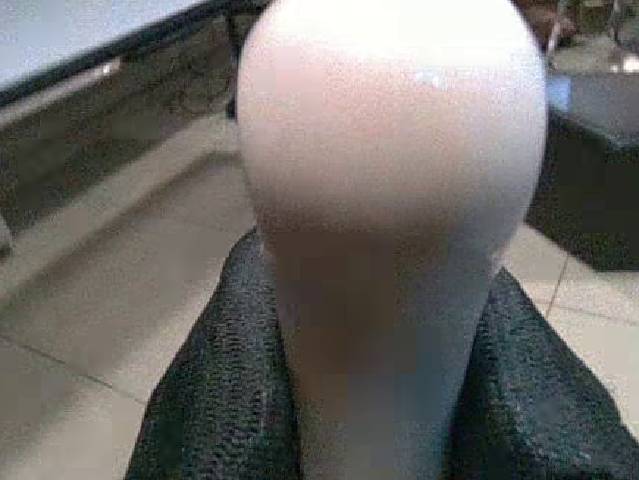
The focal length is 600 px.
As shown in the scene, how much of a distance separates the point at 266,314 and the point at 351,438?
1.6cm

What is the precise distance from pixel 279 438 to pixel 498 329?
26mm

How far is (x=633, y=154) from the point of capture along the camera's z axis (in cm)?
100.8

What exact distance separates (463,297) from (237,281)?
0.091 ft

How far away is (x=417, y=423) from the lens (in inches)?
2.49

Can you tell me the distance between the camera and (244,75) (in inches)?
2.34

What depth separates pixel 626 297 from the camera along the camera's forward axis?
3.579ft

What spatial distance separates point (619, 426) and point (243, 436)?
0.122 feet

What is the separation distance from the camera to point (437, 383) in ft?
0.197

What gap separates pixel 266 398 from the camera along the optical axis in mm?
61

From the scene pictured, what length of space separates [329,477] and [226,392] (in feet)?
0.063

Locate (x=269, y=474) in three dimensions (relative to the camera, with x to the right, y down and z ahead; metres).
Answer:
(-0.005, 0.022, 0.059)

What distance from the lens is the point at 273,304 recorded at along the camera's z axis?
61 mm

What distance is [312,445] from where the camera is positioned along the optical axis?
69 mm

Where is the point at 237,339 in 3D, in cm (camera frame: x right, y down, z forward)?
(-0.9, 1.1, 6.5)

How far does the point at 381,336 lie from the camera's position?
0.055m

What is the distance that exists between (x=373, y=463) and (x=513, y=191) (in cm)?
3.3

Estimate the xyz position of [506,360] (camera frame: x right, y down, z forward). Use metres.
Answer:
(0.019, 0.013, 0.064)
